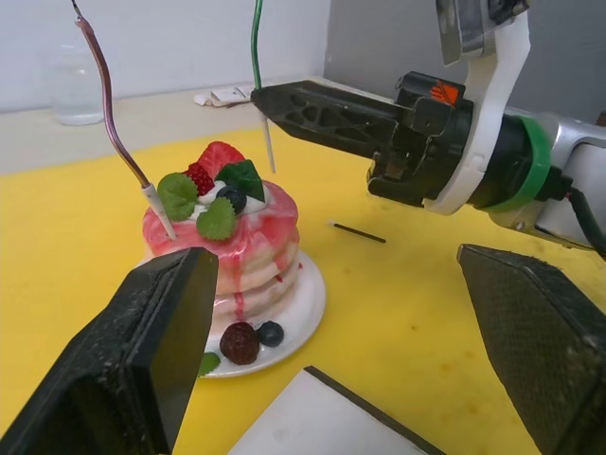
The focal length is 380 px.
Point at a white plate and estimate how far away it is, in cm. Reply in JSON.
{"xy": [299, 319], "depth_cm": 21.0}
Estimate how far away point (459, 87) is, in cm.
17.6
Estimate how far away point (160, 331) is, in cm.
6.1
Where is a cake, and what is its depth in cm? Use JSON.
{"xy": [223, 210], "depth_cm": 17.2}
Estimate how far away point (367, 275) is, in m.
0.264
